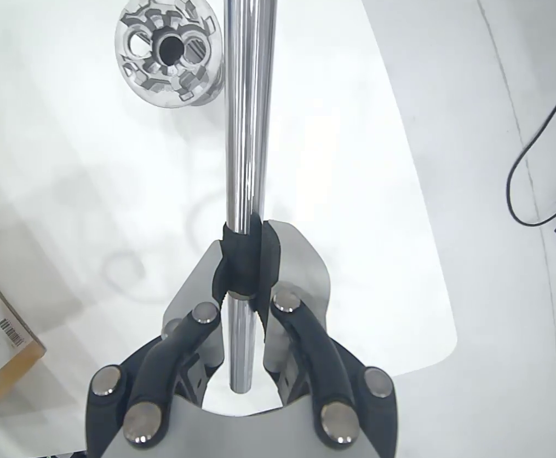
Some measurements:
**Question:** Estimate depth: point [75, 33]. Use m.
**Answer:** 0.17m.

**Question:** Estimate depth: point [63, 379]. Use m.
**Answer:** 0.29m.

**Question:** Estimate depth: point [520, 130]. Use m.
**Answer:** 0.73m.

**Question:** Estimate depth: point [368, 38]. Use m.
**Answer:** 0.18m.

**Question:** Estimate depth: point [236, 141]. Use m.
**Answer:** 0.10m.

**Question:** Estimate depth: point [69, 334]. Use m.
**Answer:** 0.27m.

